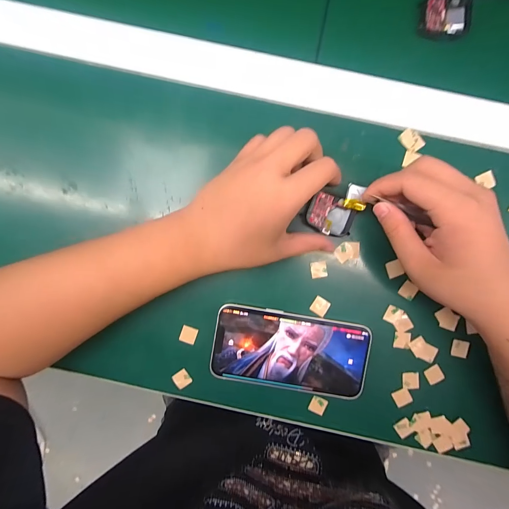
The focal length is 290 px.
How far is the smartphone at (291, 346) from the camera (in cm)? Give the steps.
Opposite edges: (214, 338), (365, 363)
Physical size parallel to the image plane ≈ 14.7 cm
Apparent size = √((365 - 214)² + (363 - 338)²) = 153 px
Depth = focal length × physical size / apparent size = 290 × 14.7 / 153 = 27.9 cm
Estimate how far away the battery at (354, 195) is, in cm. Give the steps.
Opposite edges: (359, 185), (353, 210)
Physical size parallel to the image plane ≈ 2.3 cm
Apparent size = √((359 - 353)² + (210 - 185)²) = 26 px
Depth = focal length × physical size / apparent size = 290 × 2.3 / 26 = 25.7 cm
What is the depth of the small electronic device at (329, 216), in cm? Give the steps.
Opposite edges: (307, 206), (351, 223)
Physical size parallel to the image plane ≈ 4.4 cm
Apparent size = √((351 - 307)² + (223 - 206)²) = 47 px
Depth = focal length × physical size / apparent size = 290 × 4.4 / 47 = 27.1 cm
